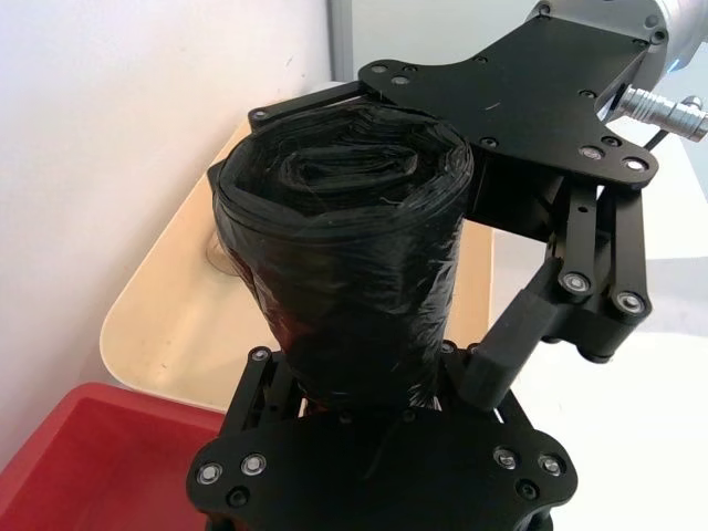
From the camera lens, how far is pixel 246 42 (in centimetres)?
49.3

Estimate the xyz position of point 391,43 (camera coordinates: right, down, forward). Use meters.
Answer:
(0.064, -0.377, 0.731)

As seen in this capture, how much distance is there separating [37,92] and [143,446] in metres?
0.233

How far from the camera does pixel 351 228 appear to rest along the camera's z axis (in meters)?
0.080

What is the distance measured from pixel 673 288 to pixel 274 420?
0.427 metres

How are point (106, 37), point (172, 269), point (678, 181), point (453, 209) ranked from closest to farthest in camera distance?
point (453, 209) → point (106, 37) → point (172, 269) → point (678, 181)

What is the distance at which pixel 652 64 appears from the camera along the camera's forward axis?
0.151m

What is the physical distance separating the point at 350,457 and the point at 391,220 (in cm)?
5.6

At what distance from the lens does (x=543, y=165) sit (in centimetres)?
10.0

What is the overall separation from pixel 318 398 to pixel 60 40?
0.291 meters

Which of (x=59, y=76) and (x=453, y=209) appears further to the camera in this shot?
(x=59, y=76)

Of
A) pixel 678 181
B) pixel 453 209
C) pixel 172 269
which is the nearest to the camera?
pixel 453 209

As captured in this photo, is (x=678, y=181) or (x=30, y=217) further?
(x=678, y=181)

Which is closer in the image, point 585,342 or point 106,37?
point 585,342

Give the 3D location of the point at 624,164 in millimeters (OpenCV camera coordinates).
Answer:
(65, -24, 103)

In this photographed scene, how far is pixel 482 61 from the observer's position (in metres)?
0.131

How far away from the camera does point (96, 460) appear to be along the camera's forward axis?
0.271 meters

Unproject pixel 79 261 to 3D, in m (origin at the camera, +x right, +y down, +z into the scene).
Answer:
(-0.194, -0.004, 0.305)

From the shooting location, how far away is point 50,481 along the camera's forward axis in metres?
0.240

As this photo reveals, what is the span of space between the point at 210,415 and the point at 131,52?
0.279 meters

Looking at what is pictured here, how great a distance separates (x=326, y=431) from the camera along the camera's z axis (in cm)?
10.6

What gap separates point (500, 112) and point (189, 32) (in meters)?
0.383

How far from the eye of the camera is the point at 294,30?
2.030 feet
